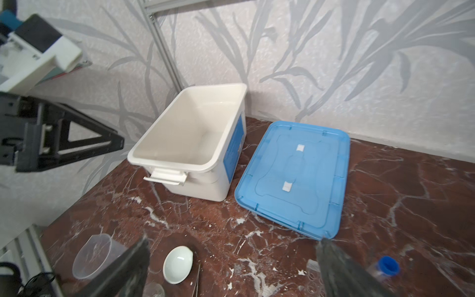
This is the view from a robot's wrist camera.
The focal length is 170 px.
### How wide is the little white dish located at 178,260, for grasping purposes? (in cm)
6

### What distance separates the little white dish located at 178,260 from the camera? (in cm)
37

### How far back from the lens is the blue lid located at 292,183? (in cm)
45

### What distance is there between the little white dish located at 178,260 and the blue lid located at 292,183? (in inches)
13

